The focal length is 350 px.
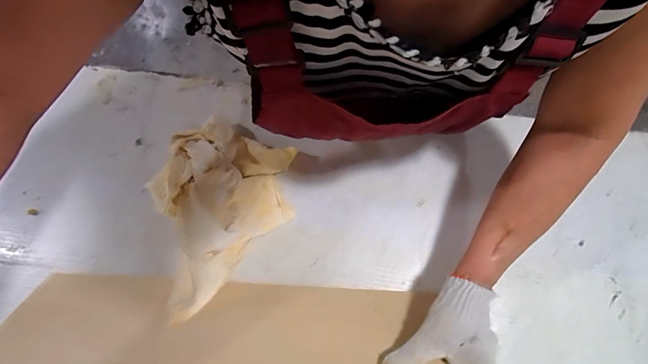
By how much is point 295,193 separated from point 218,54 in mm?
1232

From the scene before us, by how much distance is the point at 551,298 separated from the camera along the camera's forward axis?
42.7 cm

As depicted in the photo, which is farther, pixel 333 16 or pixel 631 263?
pixel 631 263

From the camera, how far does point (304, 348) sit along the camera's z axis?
0.371 m

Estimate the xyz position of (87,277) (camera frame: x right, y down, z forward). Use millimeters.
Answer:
(-294, 119, 443)

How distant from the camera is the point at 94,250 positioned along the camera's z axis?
460 mm

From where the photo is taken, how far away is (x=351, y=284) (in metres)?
0.445

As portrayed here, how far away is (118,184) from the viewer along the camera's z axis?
49.2 centimetres

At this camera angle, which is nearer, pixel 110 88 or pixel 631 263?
pixel 631 263

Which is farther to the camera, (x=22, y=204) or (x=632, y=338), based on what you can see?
(x=22, y=204)

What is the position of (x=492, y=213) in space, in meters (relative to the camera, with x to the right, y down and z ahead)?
(0.176, 0.033, 0.366)

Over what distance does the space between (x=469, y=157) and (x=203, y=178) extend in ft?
1.149

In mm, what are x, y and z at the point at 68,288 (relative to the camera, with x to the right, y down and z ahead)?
(-313, 131, 436)

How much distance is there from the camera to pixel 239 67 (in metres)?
1.493

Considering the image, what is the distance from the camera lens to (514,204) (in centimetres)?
34.9

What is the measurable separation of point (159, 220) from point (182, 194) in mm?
93

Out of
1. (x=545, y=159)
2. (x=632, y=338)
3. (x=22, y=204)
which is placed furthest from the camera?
(x=22, y=204)

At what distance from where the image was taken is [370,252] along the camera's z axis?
1.472ft

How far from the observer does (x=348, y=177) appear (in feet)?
1.596

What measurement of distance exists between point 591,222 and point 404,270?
9.95 inches

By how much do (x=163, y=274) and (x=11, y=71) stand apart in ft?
0.874

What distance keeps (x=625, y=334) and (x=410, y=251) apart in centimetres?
26.5

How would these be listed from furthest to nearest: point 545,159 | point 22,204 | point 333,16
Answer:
point 22,204 > point 545,159 > point 333,16
